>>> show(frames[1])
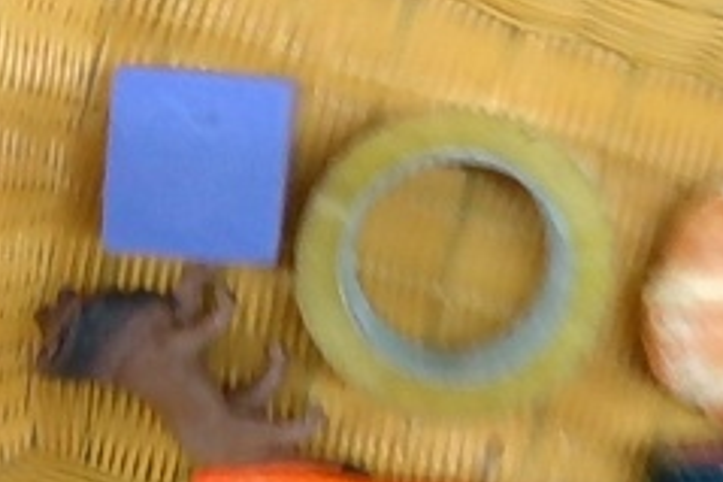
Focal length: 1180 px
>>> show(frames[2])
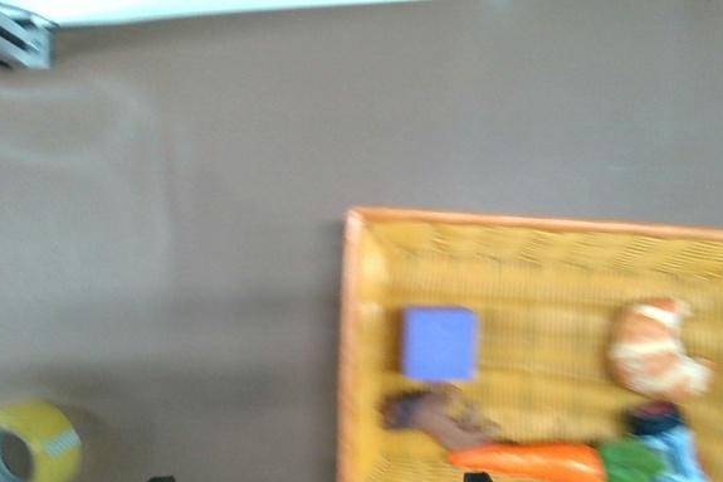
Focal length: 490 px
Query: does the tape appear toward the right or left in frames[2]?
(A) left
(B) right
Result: (A)
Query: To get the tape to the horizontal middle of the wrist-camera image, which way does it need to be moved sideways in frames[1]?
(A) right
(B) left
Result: (B)
